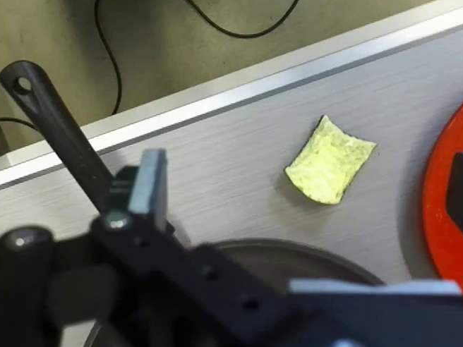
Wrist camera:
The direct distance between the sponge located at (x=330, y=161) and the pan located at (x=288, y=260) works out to 9.9 centimeters.
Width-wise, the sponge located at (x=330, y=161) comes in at 5.1 centimeters.
